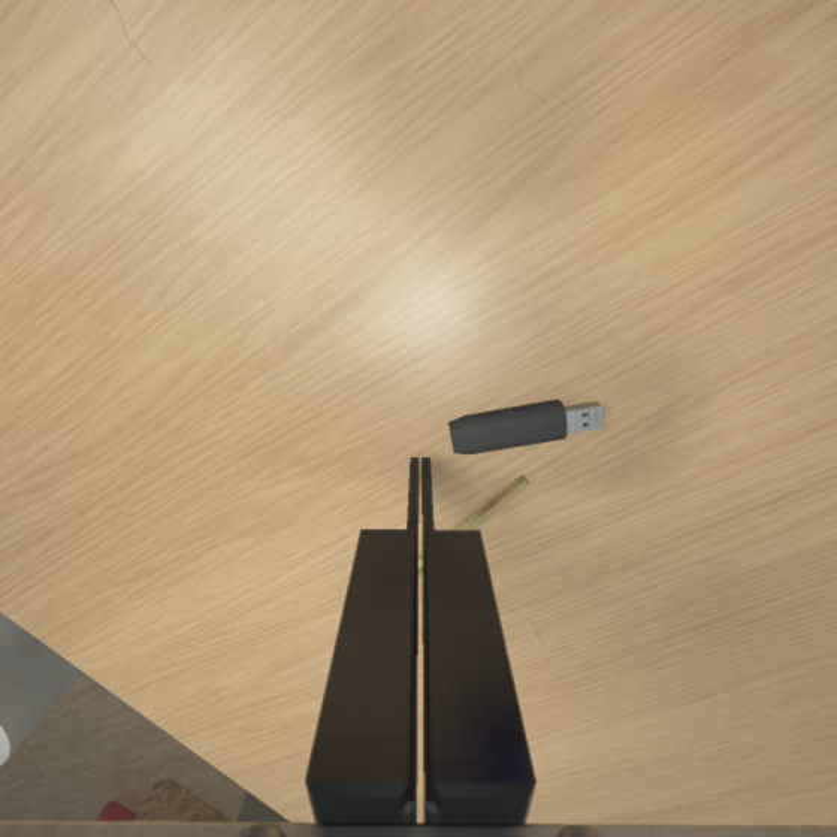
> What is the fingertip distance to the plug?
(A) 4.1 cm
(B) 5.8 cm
A
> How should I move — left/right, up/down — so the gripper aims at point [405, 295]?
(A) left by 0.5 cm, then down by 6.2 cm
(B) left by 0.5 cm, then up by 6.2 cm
B
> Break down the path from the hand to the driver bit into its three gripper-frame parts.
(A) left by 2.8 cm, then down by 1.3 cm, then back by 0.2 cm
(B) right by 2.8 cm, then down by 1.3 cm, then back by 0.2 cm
B
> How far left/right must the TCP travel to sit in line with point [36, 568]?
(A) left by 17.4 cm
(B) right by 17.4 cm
A
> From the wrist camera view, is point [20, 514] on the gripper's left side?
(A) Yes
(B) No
A
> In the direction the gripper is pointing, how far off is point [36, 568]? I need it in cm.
0.7 cm
